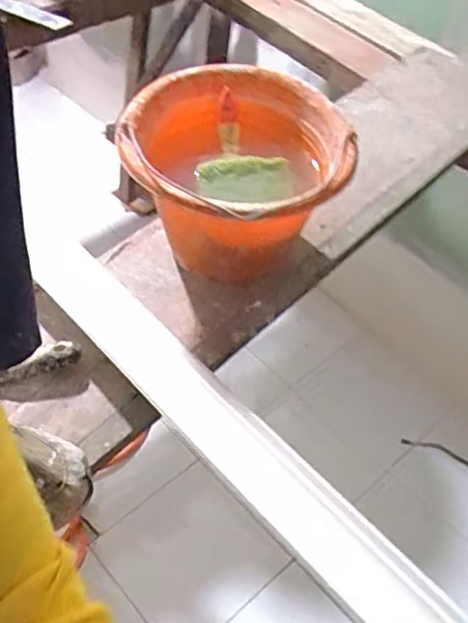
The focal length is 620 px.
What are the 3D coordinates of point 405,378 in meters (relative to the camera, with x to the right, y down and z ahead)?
(0.561, 0.221, 2.039)

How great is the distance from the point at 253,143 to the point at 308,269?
0.563 feet

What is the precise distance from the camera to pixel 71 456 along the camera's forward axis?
0.561 m

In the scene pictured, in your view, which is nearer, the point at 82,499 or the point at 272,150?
the point at 82,499

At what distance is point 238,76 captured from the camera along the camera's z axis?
784mm

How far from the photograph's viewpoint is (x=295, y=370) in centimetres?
214.2

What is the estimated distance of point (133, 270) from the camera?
77.4 cm

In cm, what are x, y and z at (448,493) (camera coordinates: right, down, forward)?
(65.4, 55.7, 188.7)

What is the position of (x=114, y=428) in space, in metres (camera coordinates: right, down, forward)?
(-0.122, 0.120, 0.626)

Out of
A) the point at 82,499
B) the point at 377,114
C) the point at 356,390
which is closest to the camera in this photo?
the point at 82,499

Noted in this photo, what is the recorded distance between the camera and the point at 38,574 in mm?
337

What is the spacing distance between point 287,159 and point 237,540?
127.3cm

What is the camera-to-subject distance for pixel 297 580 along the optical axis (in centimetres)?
162.8

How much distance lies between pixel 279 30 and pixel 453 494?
139.5 cm

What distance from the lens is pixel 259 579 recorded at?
165.1 centimetres

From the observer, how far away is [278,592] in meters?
1.619

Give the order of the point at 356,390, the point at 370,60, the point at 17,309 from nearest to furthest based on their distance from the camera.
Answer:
the point at 17,309 → the point at 370,60 → the point at 356,390

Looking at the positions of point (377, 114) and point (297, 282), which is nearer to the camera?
point (297, 282)

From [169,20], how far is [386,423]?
1699 mm

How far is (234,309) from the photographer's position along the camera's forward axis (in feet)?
2.408

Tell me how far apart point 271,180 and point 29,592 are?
516 millimetres

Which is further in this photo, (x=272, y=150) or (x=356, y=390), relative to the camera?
(x=356, y=390)

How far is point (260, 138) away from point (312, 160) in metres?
0.082
